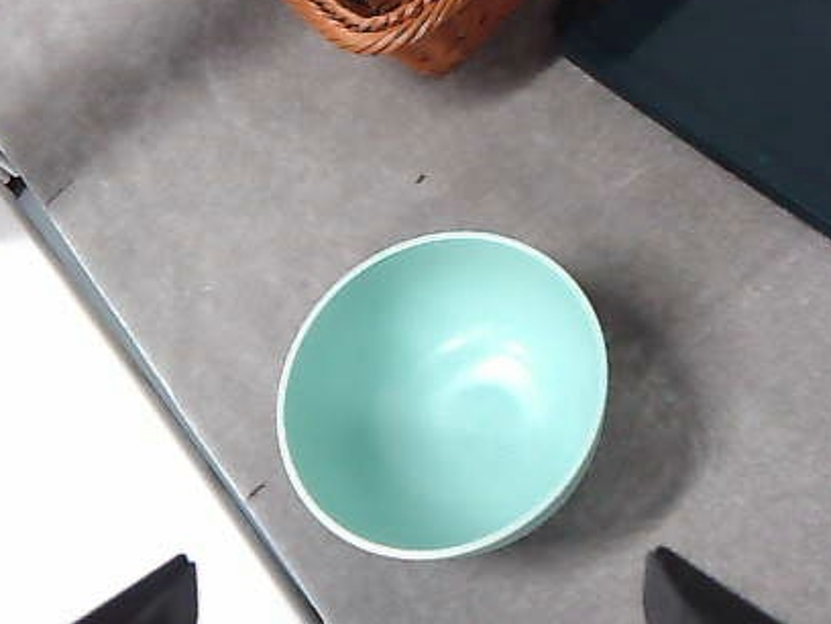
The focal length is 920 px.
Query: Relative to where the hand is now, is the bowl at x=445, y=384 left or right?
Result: Hmm, right.
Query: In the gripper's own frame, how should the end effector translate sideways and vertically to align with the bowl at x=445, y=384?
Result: To center the bowl at x=445, y=384 on the tool axis, the gripper moves 0.011 m to the right and 0.073 m down.
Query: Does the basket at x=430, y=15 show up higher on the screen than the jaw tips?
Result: Yes.
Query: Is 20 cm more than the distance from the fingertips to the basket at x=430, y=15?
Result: no
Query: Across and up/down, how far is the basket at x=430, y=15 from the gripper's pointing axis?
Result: You'd move 0.005 m to the right and 0.067 m up.
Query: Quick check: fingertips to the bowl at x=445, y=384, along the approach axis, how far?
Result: About 0.241 m.
